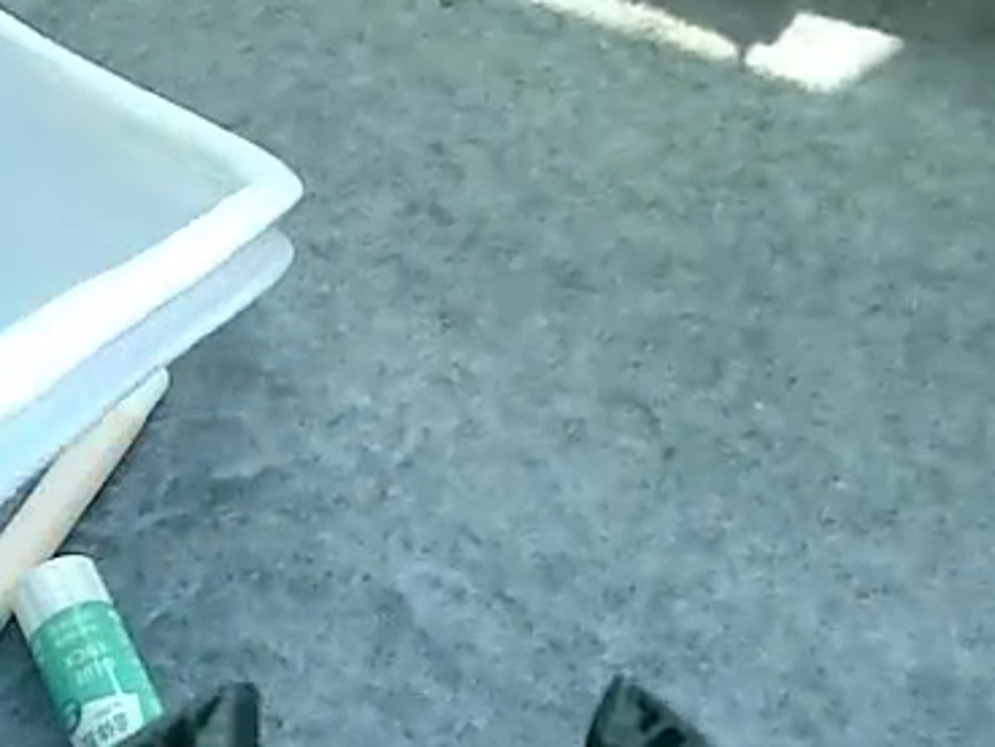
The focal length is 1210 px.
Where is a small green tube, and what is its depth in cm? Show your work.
Location: (82, 659)
Endpoints: (38, 672), (124, 633)
Apparent size = √((124 − 38)² + (672 − 633)²) = 94 px
Real size ≈ 1.9 cm
Depth = focal length × real size ÷ apparent size = 1210 × 1.9 ÷ 94 = 24.5 cm
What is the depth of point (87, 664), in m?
0.247
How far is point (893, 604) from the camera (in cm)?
26.7
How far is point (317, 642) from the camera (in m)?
0.266
